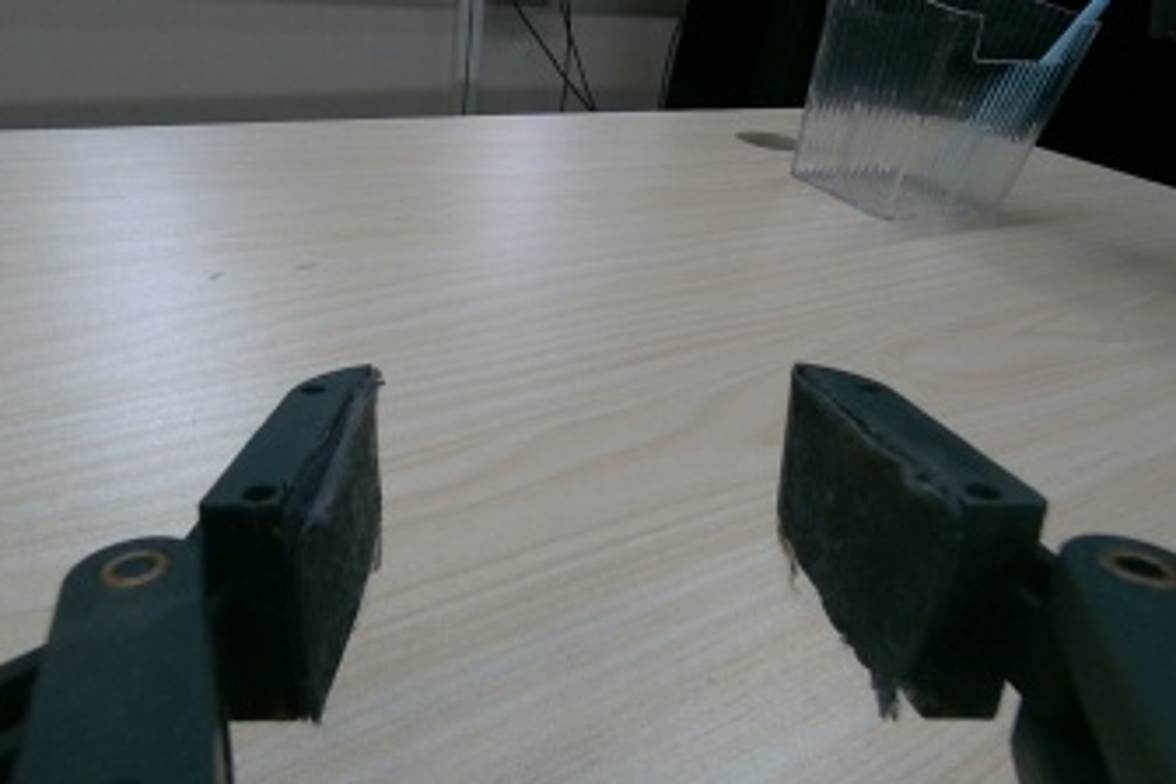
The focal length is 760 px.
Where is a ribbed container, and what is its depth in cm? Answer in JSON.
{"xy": [936, 85], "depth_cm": 37.0}
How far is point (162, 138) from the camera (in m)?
0.399
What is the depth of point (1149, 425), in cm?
25.9
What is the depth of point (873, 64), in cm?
39.5
